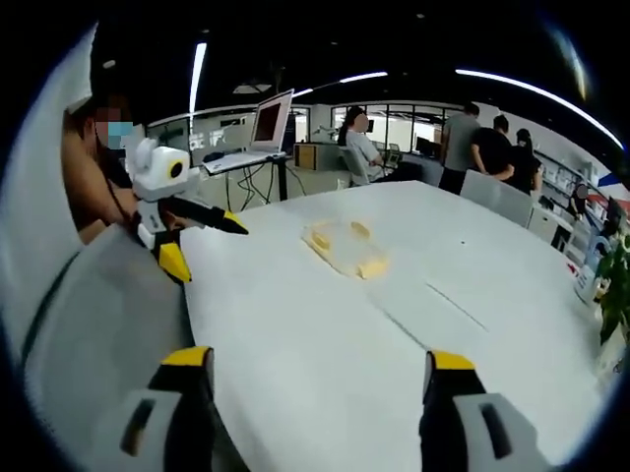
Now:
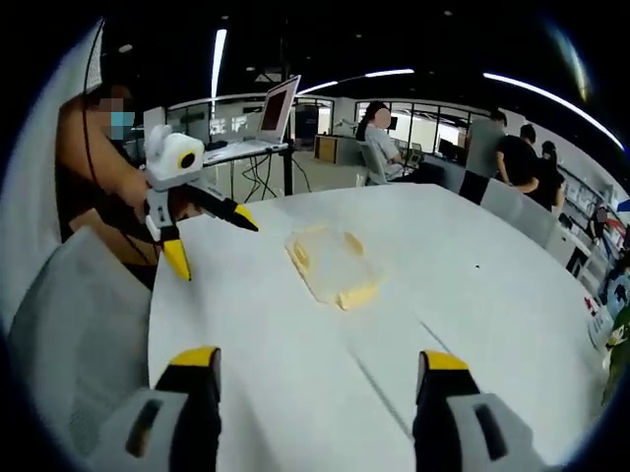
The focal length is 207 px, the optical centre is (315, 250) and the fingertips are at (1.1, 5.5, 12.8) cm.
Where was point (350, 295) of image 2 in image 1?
[367, 268]
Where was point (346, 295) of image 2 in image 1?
[365, 268]
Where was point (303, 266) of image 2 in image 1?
[324, 250]
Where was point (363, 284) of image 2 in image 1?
[375, 260]
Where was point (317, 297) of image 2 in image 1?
[340, 271]
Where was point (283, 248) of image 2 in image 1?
[300, 239]
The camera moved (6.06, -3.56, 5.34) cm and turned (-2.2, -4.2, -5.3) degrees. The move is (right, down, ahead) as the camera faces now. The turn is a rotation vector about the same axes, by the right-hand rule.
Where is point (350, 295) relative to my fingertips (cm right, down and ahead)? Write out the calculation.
In image 1: (367, 268)
Lens distortion: small
With the camera's turn undone = (367, 268) rotated by (2.2, 4.2, 5.3) degrees = (382, 266)
Parallax in x = 382 - 350 = 32 px
Pixels from centre = 382 - 315 = 67 px
Depth = (focal length * move right - pixels from centre * move ahead) / parallax = (207 * 6.06 - 67 * 5.34) / 32 = (1254.42 - 357.78) / 32 = 896.64 / 32 = 28.0 cm
Right of the camera ≈ 4.8 cm
Down from the camera ≈ 6.2 cm
Offset = (right, down, depth) - fingertips = (4.8, 6.2, 28.0) - (1.1, 5.5, 12.8) = (3.7, 0.7, 15.2) cm
Would closing now pinch that exact spot? no
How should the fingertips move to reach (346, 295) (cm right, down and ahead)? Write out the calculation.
In image 1: (365, 268)
Lens distortion: small
With the camera's turn undone = (365, 268) rotated by (2.2, 4.2, 5.3) degrees = (380, 266)
Parallax in x = 380 - 346 = 34 px
Pixels from centre = 380 - 315 = 65 px
Depth = (focal length * move right - pixels from centre * move ahead) / parallax = (207 * 6.06 - 65 * 5.34) / 34 = (1254.42 - 347.1) / 34 = 907.32 / 34 = 26.7 cm
Right of the camera ≈ 4.1 cm
Down from the camera ≈ 5.9 cm
Offset = (right, down, depth) - fingertips = (4.1, 5.9, 26.7) - (1.1, 5.5, 12.8) = (3.0, 0.4, 13.9) cm
Would closing now pinch that exact spot? no
